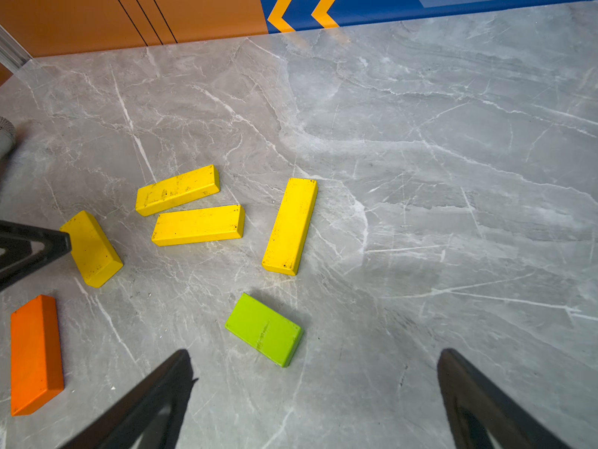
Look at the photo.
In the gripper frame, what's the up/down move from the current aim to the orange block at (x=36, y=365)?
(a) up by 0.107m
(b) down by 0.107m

b

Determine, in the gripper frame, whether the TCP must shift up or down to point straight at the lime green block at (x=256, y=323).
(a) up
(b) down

b

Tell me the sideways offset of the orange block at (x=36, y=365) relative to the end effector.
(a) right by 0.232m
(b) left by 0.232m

b

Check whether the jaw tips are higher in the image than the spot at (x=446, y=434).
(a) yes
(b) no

a

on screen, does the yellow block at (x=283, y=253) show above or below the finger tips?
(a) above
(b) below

a

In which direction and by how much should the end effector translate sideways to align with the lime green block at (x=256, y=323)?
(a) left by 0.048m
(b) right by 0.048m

a

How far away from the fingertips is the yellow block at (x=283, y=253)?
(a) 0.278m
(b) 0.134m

b

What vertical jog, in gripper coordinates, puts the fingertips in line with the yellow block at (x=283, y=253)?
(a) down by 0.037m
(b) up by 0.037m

a

